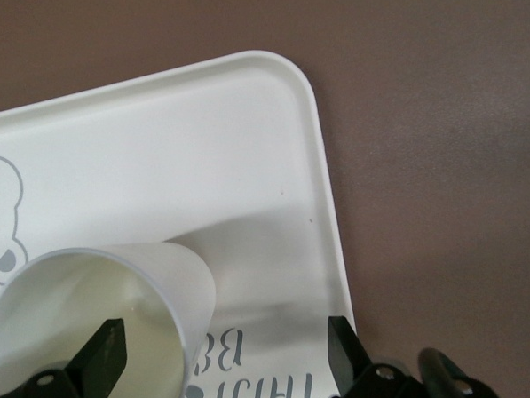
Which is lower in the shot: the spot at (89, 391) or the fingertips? The spot at (89, 391).
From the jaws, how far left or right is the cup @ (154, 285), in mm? Left by 23 millimetres.
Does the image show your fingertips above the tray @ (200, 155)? No.
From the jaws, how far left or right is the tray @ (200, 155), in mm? Left by 17 millimetres.
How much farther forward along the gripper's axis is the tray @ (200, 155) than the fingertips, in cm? 4.2 centimetres.
